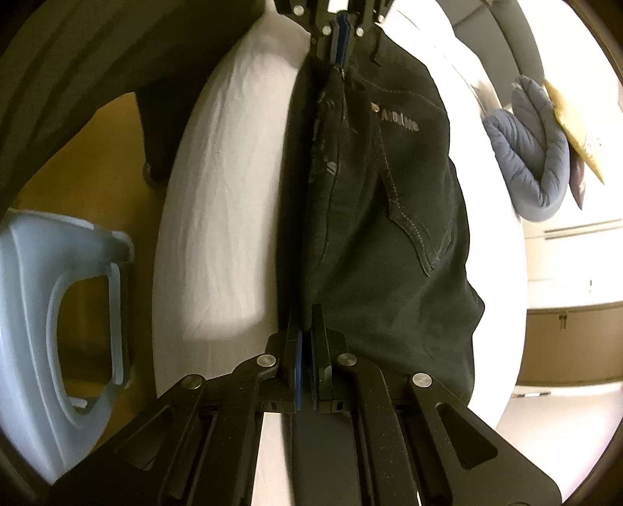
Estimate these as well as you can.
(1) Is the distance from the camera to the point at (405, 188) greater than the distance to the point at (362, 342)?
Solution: Yes
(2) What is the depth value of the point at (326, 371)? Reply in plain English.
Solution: Maybe 74 mm.
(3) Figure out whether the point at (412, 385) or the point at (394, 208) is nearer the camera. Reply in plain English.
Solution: The closer one is the point at (412, 385).
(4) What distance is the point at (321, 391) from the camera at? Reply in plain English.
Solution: Approximately 69 mm.
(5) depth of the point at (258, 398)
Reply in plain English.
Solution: Roughly 66 mm.
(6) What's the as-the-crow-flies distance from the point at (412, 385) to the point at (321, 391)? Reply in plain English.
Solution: ~29 mm
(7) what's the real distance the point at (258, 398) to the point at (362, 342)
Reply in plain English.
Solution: About 86 mm apart.
